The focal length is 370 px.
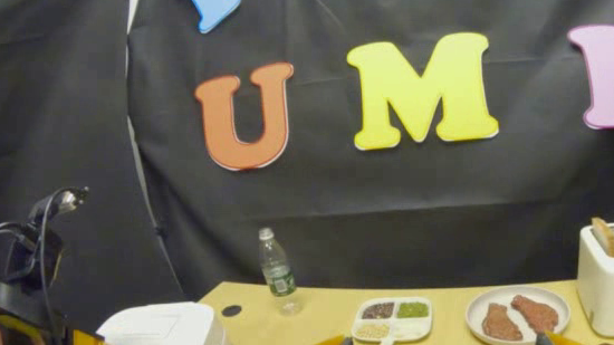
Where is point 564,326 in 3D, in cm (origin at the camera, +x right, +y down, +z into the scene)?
(41.6, 30.2, 43.9)

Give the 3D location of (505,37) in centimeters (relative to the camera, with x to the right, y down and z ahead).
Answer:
(44.9, -39.5, 72.8)

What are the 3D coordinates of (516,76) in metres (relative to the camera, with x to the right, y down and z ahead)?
(0.474, -0.276, 0.723)

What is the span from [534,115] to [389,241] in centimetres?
50.7

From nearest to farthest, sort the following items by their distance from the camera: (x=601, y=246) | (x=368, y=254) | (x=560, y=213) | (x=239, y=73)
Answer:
1. (x=601, y=246)
2. (x=560, y=213)
3. (x=368, y=254)
4. (x=239, y=73)

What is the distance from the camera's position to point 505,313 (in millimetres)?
556

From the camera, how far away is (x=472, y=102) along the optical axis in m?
0.772

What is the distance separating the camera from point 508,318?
532 mm

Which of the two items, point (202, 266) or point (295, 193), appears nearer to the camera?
point (295, 193)

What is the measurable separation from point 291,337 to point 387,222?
39.7cm

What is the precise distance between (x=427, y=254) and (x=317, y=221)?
303 mm

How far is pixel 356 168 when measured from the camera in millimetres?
899

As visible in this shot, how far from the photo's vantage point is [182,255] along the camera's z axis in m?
1.074

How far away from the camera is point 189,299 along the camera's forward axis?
1089 mm

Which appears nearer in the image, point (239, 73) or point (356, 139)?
point (356, 139)

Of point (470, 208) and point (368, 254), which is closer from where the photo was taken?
point (470, 208)

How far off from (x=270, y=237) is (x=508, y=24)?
0.806m

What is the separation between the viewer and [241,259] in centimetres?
105.3

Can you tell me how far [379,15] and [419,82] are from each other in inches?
9.45

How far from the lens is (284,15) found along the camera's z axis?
0.937 meters

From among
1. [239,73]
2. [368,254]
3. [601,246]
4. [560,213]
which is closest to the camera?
[601,246]

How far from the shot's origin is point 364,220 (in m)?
0.898

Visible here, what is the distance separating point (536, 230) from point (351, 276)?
1.661ft
